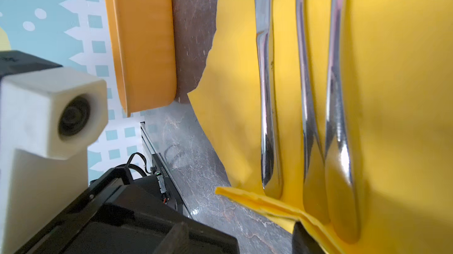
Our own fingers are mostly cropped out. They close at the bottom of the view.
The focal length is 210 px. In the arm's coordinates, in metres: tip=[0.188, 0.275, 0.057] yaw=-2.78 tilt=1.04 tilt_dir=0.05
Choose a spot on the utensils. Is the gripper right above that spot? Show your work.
Utensils: at (304, 86)
Spot straight below the gripper: (298, 208)
Error right in the image: about 0.000 m
Error up in the image: about 0.063 m
Image right, in the arm's axes = (cos(yaw), sin(yaw)) = (cos(-2.78), sin(-2.78)) = (-0.935, -0.354)
Image up, in the arm's axes = (-sin(yaw), cos(yaw)) = (0.354, -0.935)
Move = error right * image right + error up * image up = 0.000 * (-0.935, -0.354) + 0.063 * (0.354, -0.935) = (0.022, -0.059) m
New position = tip + move = (0.188, 0.275) + (0.022, -0.059) = (0.210, 0.216) m
Length of the move = sqrt(0.022^2 + (-0.059)^2) = 0.063 m
Lined up (within 0.02 m)? 0.063 >= 0.02, so no
